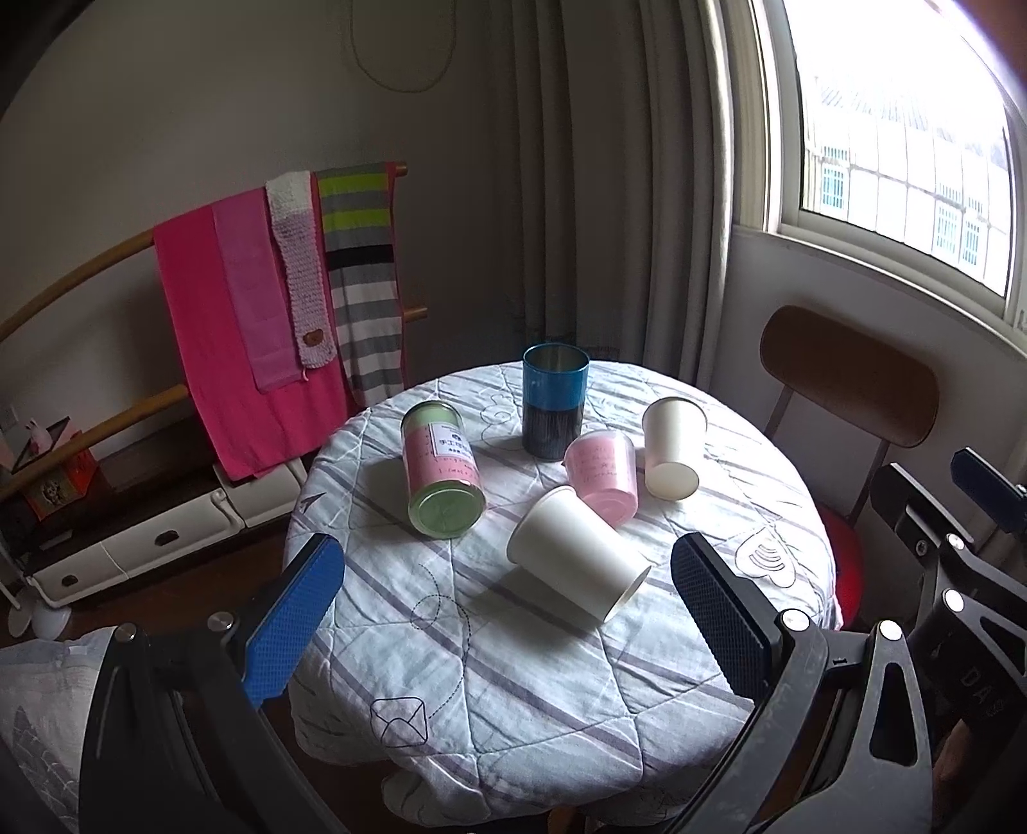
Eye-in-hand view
the pink-and-green can est. width ... 6.0 cm.
front-most of the pink cup at pixel 605,474, the blue-and-black cup at pixel 554,400 ... The pink cup.
larger camera distance the quilted cloth or the pink-and-green can ... The pink-and-green can.
